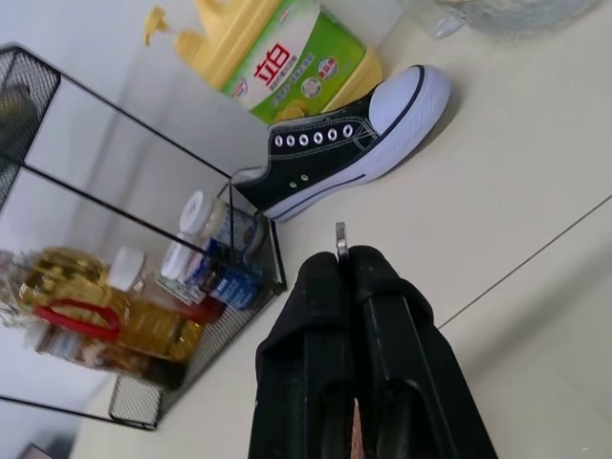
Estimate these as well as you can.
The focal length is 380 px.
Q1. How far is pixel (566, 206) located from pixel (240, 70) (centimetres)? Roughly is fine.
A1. 33 centimetres

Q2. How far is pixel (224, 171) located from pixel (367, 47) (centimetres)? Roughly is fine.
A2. 26 centimetres

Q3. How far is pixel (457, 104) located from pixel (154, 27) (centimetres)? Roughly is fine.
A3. 31 centimetres

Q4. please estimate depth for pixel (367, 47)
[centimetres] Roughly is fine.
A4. 41 centimetres

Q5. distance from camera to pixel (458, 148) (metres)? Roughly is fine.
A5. 0.29 metres

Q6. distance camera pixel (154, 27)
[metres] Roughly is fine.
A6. 0.39 metres

